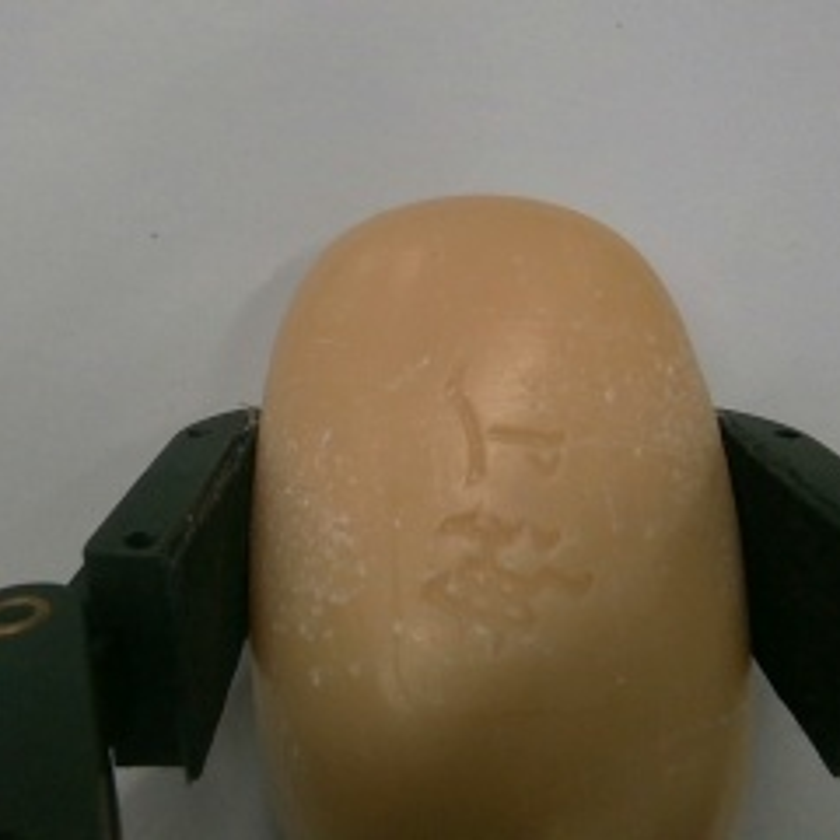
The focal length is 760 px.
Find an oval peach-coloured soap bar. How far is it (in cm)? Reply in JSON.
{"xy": [502, 624], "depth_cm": 6.8}
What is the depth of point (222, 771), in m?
0.090
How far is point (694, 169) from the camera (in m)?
0.127
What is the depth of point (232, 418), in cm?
9.3
